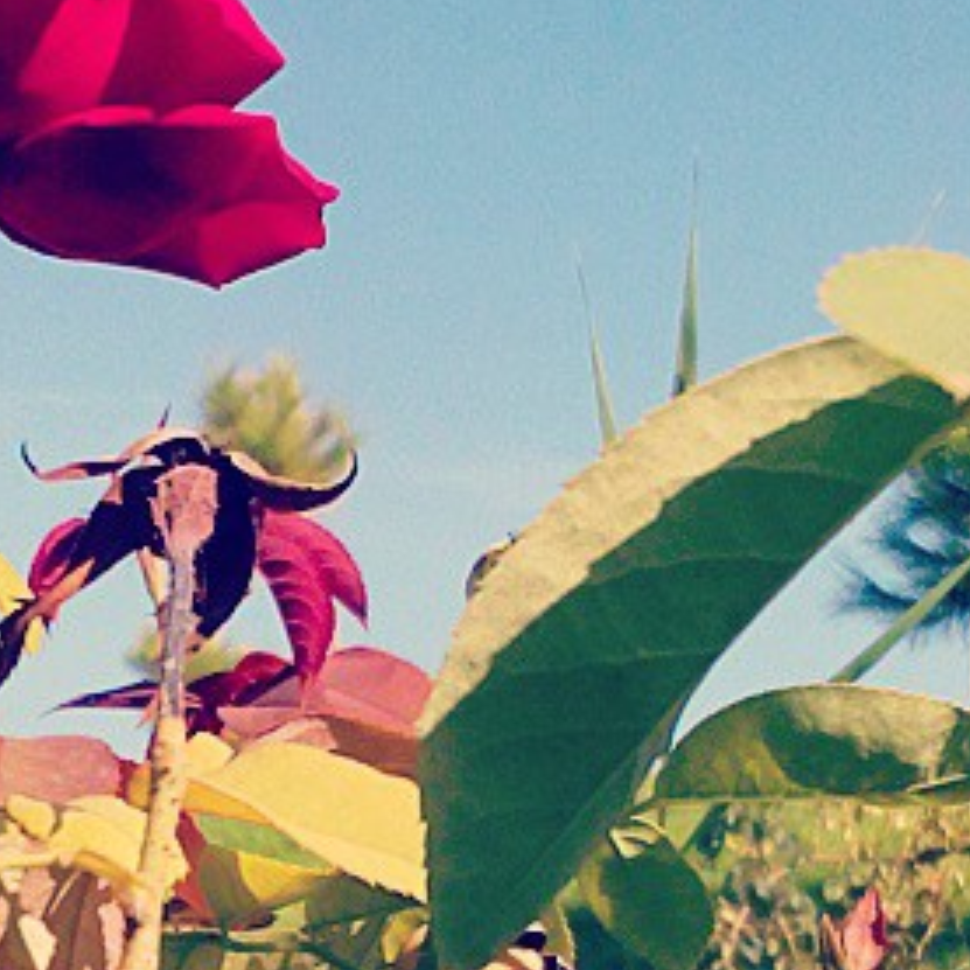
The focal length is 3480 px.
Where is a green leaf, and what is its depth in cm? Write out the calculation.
Pixel: (635, 614)
Edges: (432, 901), (852, 348)
Size in pixels = sqrt((852 - 432)**2 + (901 - 348)**2) = 694 px
Real size ~ 7.7 cm
Distance = focal length * real size / size in pixels = 3480 * 7.7 / 694 = 38.6 cm
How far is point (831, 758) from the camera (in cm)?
45.7
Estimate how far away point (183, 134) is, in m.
0.491
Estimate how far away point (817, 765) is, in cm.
45.8
